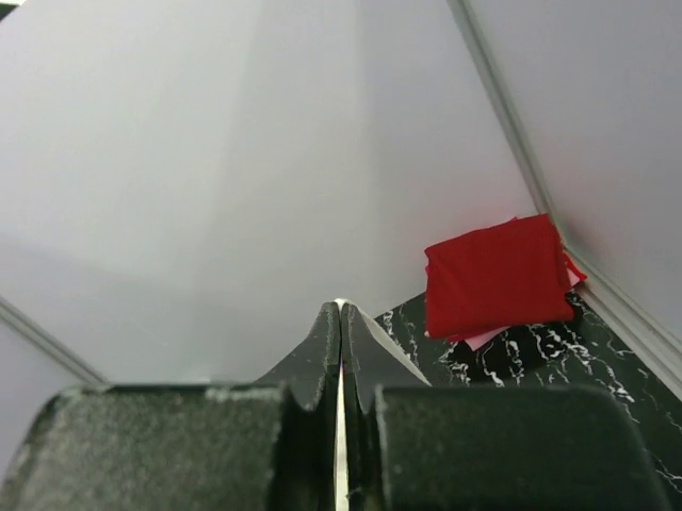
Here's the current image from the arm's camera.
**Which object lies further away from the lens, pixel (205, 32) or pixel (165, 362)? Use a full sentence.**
Between pixel (165, 362) and pixel (205, 32), the one that lies farther from the camera is pixel (165, 362).

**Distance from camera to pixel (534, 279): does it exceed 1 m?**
no

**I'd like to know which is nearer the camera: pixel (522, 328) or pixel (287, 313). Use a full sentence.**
Between pixel (287, 313) and pixel (522, 328), the nearer to the camera turns out to be pixel (522, 328).

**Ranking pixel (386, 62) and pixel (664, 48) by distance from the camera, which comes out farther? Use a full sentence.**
Checking pixel (386, 62) against pixel (664, 48), the farther from the camera turns out to be pixel (386, 62).

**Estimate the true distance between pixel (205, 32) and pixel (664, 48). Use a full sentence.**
Pixel (664, 48) lies at a distance from pixel (205, 32) of about 0.668 m.

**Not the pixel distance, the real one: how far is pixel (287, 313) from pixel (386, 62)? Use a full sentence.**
The distance from pixel (287, 313) to pixel (386, 62) is 0.614 m.

